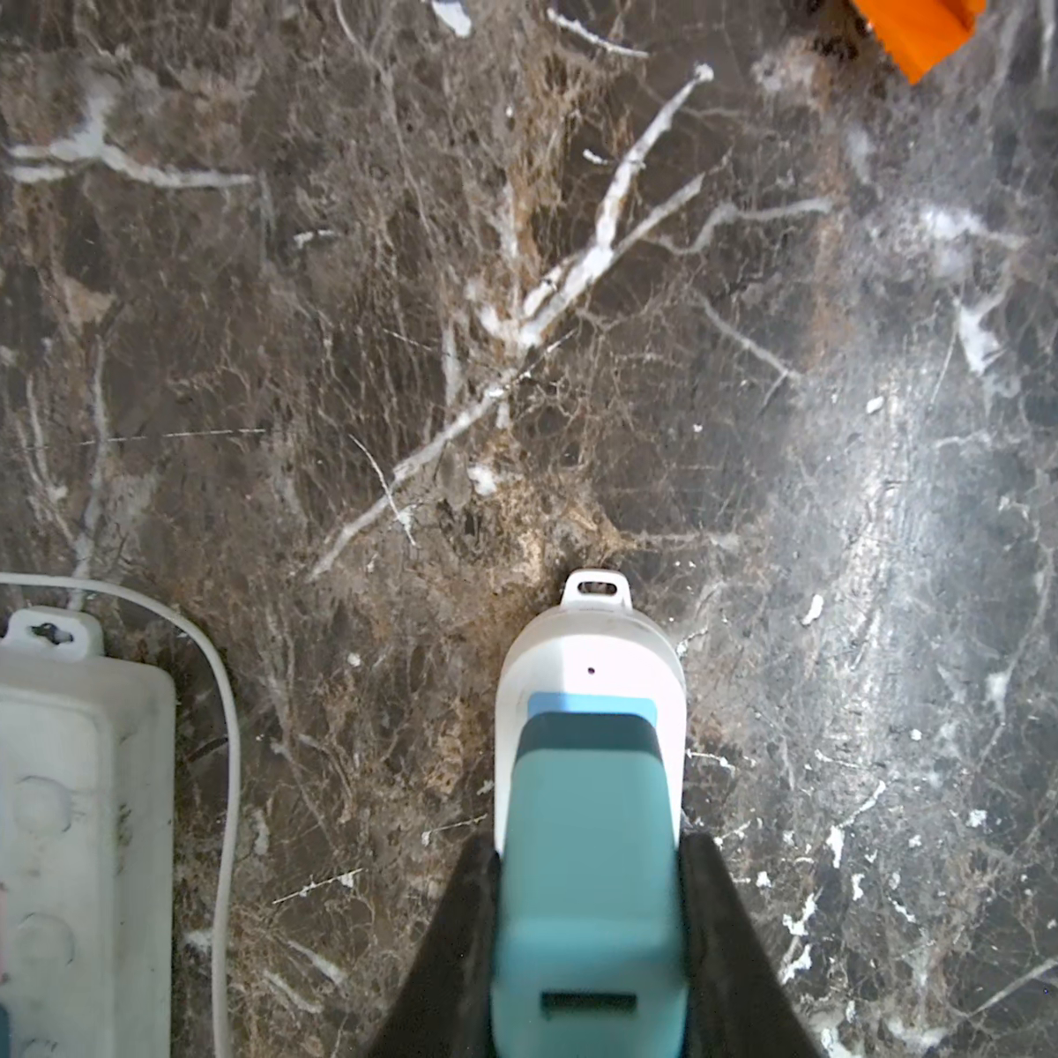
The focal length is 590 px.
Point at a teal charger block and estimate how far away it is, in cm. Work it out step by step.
Position in the image: (591, 953)
Edge pixels: (500, 885), (679, 885)
Span in the image = 679 - 500 = 179 px
Actual span ≈ 2.4 cm
Distance from the camera = focal length × actual span / span in the image = 590 × 2.4 / 179 = 7.9 cm
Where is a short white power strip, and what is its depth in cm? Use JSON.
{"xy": [3, 740], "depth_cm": 16.3}
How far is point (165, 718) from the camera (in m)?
0.183
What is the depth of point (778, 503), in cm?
17.1
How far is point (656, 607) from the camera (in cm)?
17.8
